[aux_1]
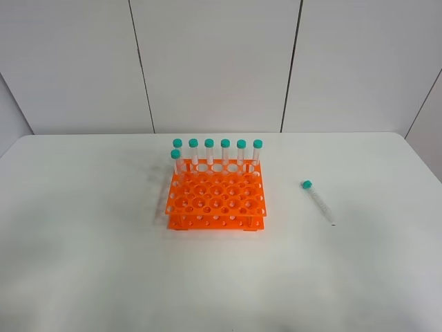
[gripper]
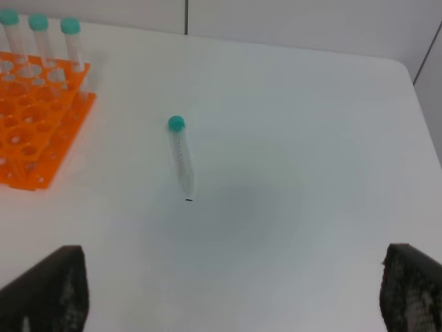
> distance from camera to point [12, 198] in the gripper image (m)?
0.468 metres
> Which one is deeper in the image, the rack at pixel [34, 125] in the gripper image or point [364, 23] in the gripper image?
point [364, 23] in the gripper image
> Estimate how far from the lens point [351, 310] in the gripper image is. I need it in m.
0.414 metres
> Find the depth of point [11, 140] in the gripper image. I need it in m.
0.474 metres
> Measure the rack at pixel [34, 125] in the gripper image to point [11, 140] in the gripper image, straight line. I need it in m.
0.030 metres
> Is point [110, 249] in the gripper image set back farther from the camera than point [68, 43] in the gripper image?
no
